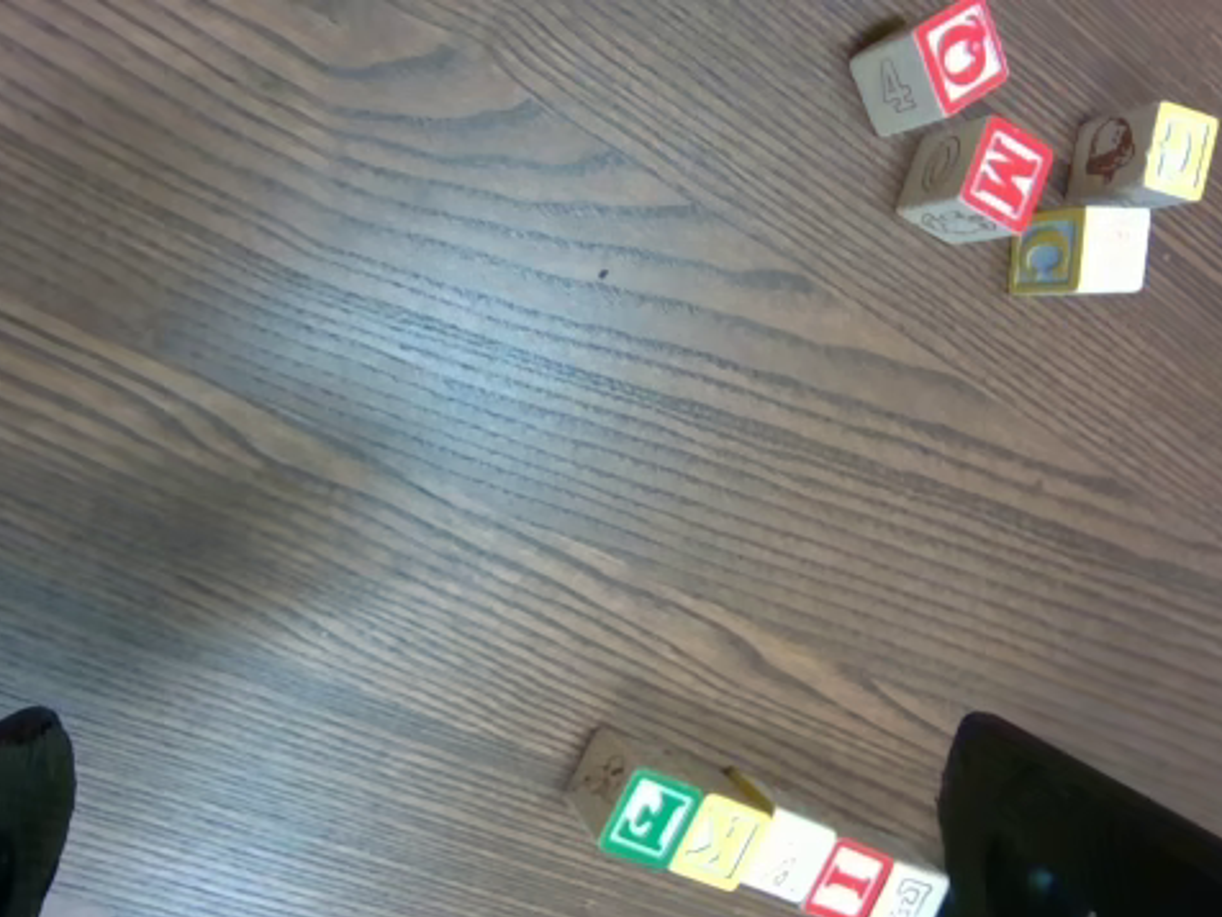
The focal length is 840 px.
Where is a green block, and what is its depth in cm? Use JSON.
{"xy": [661, 800], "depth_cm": 27.2}
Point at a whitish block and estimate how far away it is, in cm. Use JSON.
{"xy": [1146, 150], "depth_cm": 29.5}
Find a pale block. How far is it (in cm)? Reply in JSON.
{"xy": [974, 181], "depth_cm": 27.3}
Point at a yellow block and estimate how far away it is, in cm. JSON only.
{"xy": [725, 838], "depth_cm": 28.1}
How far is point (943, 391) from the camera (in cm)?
31.9
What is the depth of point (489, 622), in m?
0.278
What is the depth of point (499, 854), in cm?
29.2
